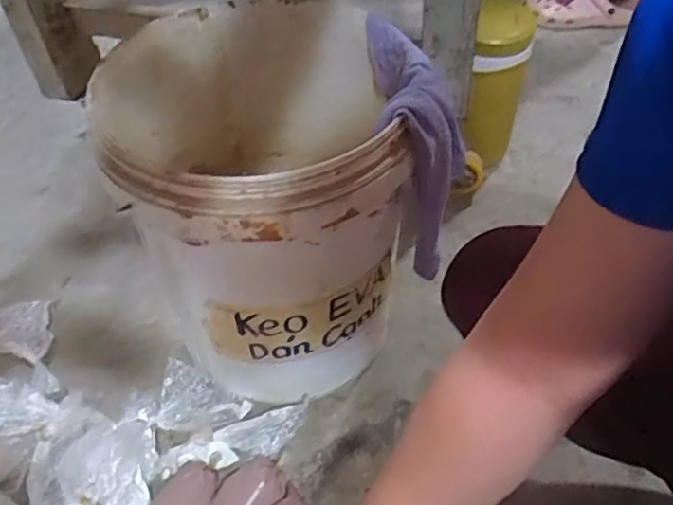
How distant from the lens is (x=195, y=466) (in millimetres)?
699

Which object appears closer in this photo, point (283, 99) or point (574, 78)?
point (283, 99)

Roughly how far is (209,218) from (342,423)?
0.353 meters

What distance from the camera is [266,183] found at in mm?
492

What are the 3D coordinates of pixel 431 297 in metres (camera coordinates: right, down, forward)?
(0.129, 0.060, 0.876)

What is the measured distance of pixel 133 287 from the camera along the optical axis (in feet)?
2.911

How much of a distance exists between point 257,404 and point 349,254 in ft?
0.848

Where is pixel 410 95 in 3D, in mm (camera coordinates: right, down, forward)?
(62, -132, 544)

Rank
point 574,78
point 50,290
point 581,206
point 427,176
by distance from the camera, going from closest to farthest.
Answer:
point 581,206 < point 427,176 < point 50,290 < point 574,78

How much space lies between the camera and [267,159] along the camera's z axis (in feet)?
2.679

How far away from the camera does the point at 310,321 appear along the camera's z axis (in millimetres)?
643

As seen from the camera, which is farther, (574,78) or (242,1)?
(574,78)

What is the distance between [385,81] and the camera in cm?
66.4

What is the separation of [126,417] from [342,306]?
299 mm

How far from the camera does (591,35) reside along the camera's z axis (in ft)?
4.211

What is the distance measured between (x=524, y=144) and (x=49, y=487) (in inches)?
34.18

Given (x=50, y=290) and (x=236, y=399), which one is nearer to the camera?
(x=236, y=399)

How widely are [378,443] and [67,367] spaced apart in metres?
0.390

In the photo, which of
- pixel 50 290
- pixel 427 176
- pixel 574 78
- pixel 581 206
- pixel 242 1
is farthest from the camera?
pixel 574 78

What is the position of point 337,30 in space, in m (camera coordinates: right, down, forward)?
(0.001, -0.239, 0.695)

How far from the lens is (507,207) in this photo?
967mm

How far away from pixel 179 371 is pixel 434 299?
0.346 meters

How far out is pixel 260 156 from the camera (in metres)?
0.810
